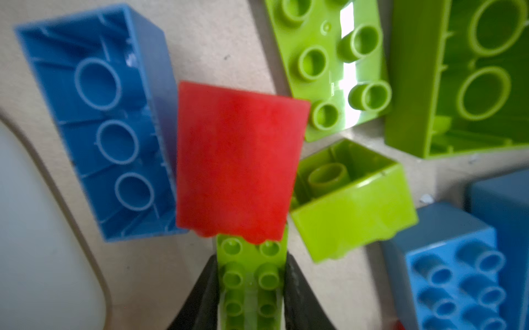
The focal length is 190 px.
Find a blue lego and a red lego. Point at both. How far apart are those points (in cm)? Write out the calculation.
Blue lego: pixel (102, 77), depth ~ 5.6 cm
Red lego: pixel (241, 131), depth ~ 4.5 cm
Difference across the image ~ 4.6 cm
Depth difference = 5.6 - 4.5 = 1.1 cm
Total distance = sqrt(difference across the image**2 + depth difference**2) = sqrt(4.6**2 + 1.1**2) = 4.7 cm
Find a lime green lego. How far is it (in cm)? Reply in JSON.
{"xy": [329, 32], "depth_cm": 5.7}
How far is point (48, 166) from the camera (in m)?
0.08
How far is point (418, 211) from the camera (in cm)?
8.3
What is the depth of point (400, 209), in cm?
5.0
